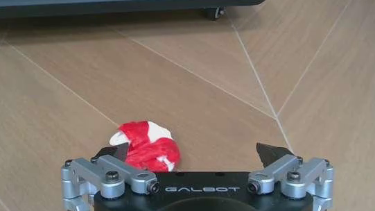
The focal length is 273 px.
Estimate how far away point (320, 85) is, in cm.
41.6
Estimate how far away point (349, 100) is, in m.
0.399
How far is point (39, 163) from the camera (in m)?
0.308
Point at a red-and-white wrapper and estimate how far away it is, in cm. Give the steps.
Position in the image: (146, 145)
Edges: (117, 132), (178, 162)
Apparent size = sqrt((178 - 117)^2 + (162 - 132)^2) = 68 px
True size ≈ 7.5 cm
Depth = focal length * true size / apparent size = 273 * 7.5 / 68 = 30.1 cm
